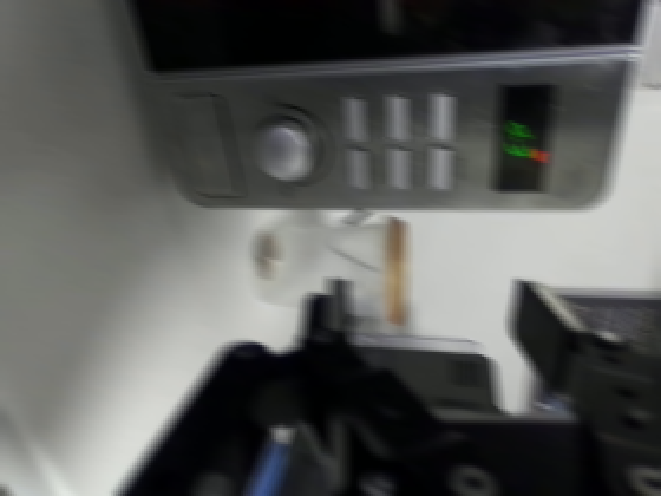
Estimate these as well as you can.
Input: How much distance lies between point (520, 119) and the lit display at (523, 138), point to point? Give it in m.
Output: 0.009
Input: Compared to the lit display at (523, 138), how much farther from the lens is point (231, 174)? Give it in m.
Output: 0.061
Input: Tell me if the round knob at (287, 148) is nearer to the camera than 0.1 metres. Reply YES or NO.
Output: NO.
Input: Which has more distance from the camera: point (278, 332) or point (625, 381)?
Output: point (278, 332)
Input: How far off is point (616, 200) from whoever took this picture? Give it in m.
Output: 0.713
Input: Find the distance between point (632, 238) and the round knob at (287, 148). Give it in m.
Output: 0.675
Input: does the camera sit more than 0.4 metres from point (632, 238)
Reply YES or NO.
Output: YES.
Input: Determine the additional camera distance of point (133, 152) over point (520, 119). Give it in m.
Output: 0.064
